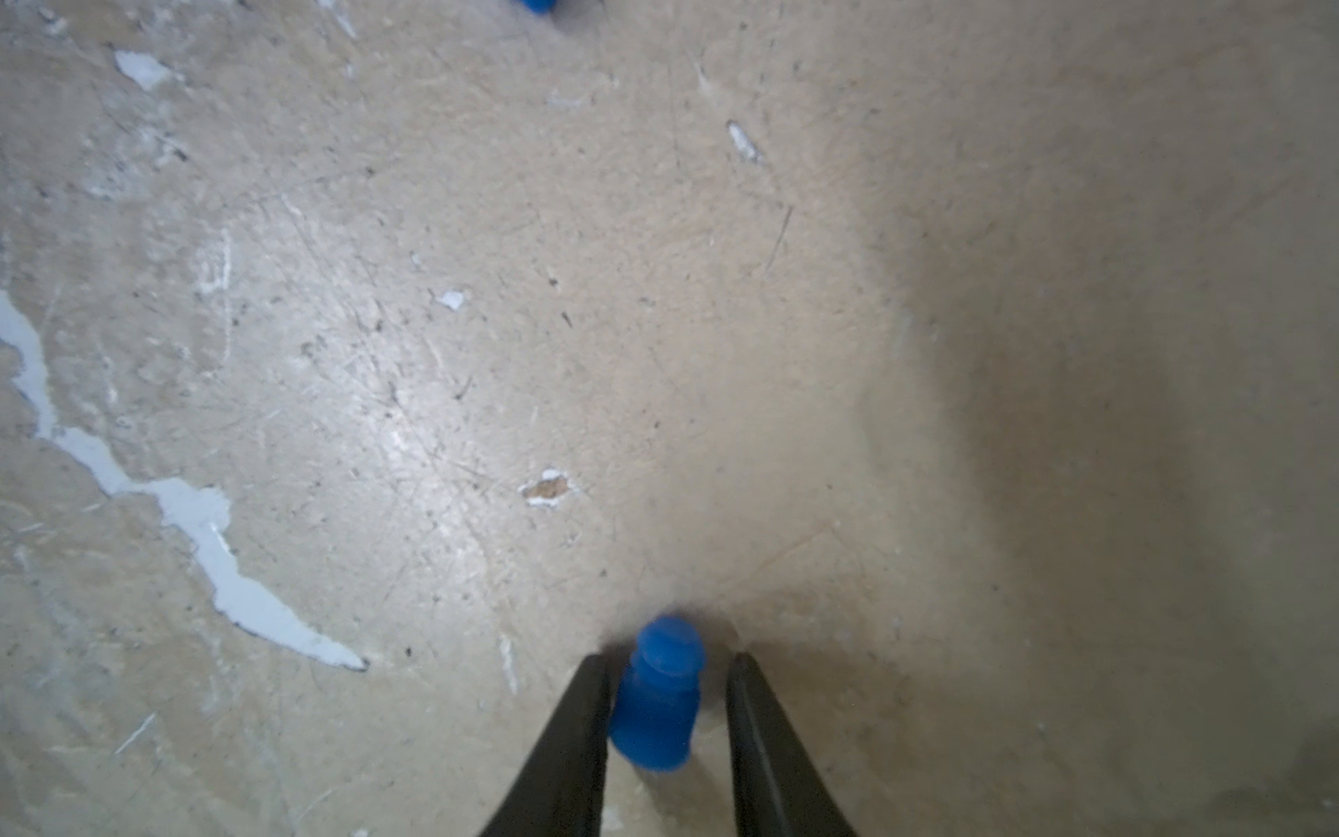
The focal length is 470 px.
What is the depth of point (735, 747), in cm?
8.8
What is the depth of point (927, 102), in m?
0.08
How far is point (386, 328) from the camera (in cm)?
8.9
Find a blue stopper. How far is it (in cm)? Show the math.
Location: (657, 702)
Edges: (619, 684), (699, 701)
Size in the image = √((699 − 619)² + (701 − 684)²) = 82 px
Physical size ≈ 1.5 cm
Depth = focal length × physical size / size in the image = 470 × 1.5 / 82 = 8.6 cm
